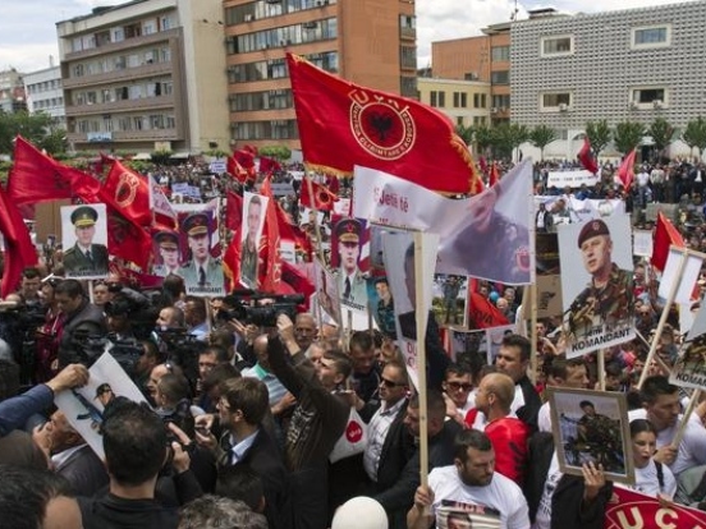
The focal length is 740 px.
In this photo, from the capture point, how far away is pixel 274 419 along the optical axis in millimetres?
4473

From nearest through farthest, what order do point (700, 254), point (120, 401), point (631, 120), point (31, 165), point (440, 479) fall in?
1. point (120, 401)
2. point (440, 479)
3. point (700, 254)
4. point (31, 165)
5. point (631, 120)

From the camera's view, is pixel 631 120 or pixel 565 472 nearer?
pixel 565 472

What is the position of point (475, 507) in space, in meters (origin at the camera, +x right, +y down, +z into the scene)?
(0.61, 1.21, 3.69)

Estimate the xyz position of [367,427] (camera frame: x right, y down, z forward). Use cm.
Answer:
(9, 101, 460)

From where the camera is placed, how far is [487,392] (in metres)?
4.40

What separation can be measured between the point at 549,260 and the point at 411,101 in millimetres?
2981

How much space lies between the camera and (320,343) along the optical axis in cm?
553

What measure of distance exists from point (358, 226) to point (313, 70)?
2547 mm

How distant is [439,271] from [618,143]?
48.7m

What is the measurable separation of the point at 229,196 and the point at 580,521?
28.4 ft

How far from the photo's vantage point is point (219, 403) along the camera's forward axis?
3.97 m

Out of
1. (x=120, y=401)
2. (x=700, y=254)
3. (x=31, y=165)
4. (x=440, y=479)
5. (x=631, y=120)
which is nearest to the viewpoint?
(x=120, y=401)

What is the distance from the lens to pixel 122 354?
4.77 m

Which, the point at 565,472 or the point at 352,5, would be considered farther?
the point at 352,5

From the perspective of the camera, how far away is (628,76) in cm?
5666

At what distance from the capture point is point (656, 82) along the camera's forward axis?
55.3 m

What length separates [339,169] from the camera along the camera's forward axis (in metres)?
6.61

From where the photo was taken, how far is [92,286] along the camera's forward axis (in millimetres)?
8695

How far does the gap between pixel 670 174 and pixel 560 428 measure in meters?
26.8

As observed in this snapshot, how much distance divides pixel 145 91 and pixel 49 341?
2829 inches

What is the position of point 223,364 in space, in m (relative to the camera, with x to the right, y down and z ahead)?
(-0.83, 0.64, 4.73)

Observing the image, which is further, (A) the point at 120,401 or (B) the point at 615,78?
(B) the point at 615,78
